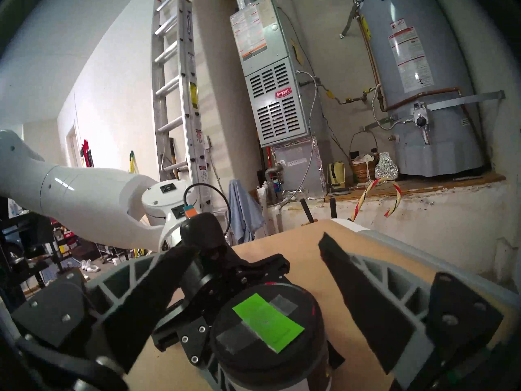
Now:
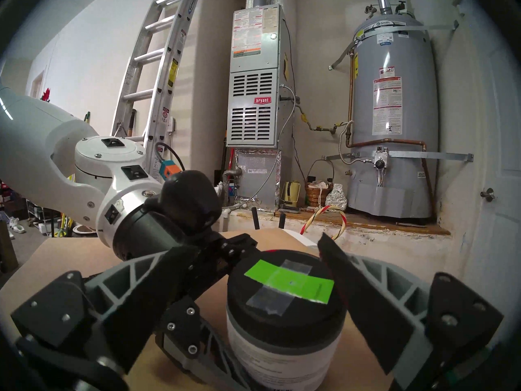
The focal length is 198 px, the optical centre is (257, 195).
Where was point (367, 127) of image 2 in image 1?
[397, 85]
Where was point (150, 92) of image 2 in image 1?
[180, 119]
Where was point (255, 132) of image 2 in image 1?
[285, 125]
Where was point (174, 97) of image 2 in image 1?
[202, 116]
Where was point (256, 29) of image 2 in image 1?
[256, 26]
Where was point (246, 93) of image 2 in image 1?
[265, 91]
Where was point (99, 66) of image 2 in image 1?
[126, 107]
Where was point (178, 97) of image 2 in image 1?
[205, 115]
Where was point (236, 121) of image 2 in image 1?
[264, 120]
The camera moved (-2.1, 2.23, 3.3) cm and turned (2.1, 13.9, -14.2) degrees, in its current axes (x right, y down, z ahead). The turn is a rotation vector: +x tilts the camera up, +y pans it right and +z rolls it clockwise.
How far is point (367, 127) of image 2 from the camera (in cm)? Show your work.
Same point in image 1: (397, 85)
Lens distortion: too large to triangulate
Depth by eye ≈ 129.7 cm
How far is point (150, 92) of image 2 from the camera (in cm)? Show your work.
Same point in image 1: (180, 119)
Lens distortion: too large to triangulate
Depth by eye ≈ 115.9 cm
